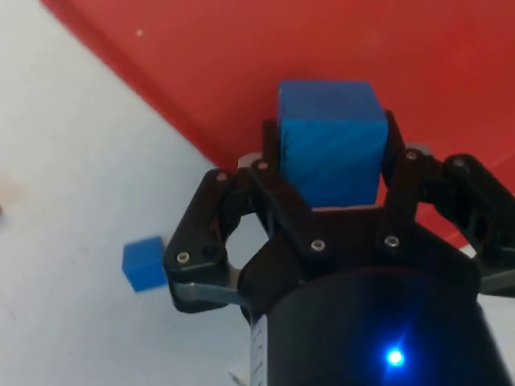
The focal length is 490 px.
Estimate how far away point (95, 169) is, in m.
0.355
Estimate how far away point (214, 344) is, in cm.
49.7
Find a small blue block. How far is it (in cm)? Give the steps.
Location: (142, 265)
Edge pixels: (138, 240), (151, 288)
Span in the image = √((151 - 138)² + (288 - 240)²) = 50 px
Real span ≈ 3.9 cm
Depth = focal length × real span / span in the image = 490 × 3.9 / 50 = 38.2 cm
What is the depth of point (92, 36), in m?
0.293
